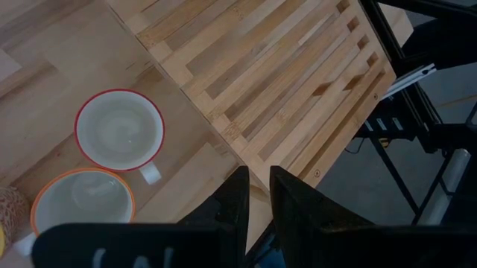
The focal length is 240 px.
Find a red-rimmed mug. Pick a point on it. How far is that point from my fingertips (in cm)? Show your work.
Where the fingertips would meet: pixel (262, 178), depth ≈ 11.0 cm
Red-rimmed mug: pixel (120, 132), depth ≈ 32.6 cm
Ahead = object depth - fingertip depth = 32.6 - 11.0 = 21.6 cm
Right of the fingertips ≈ -17.3 cm
Down from the fingertips ≈ -2.4 cm
Total distance = √(ahead² + right² + down²) = √(21.6² + (-17.3)² + (-2.4)²) = 27.8 cm
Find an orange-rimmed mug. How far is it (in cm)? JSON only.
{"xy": [86, 196], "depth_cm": 31.7}
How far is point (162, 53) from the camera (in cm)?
20.2
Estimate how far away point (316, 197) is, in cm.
7.3
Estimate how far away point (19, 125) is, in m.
0.289
